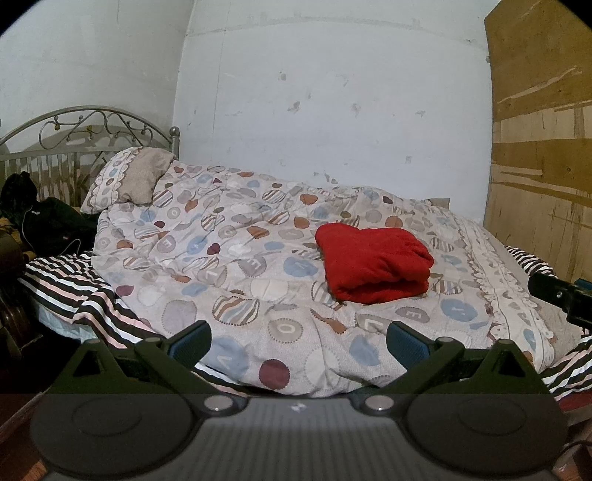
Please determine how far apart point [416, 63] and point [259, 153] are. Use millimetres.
Estimated: 1272mm.
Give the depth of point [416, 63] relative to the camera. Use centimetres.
Point [416, 63] sits about 136.8cm away.
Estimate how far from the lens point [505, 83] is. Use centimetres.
The camera is 108.5cm from point [505, 83].
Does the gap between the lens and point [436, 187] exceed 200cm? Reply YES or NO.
NO
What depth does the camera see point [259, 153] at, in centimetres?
Depth: 177.5cm.
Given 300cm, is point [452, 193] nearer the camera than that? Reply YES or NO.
YES
